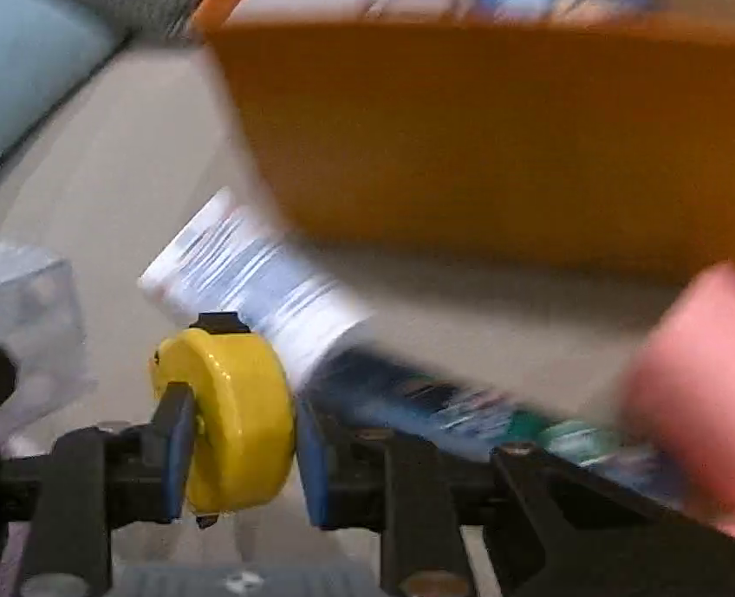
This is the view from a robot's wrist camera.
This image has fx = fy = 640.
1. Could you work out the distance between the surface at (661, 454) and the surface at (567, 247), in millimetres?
roughly 101 mm
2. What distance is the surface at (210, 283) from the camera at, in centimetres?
Somewhere near 27.3 cm.
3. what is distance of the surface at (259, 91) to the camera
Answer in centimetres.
Around 24.5 cm.
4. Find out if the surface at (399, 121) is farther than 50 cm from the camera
nope
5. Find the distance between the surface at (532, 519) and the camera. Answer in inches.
Depth: 3.0 in.
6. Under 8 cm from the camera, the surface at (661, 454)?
nope
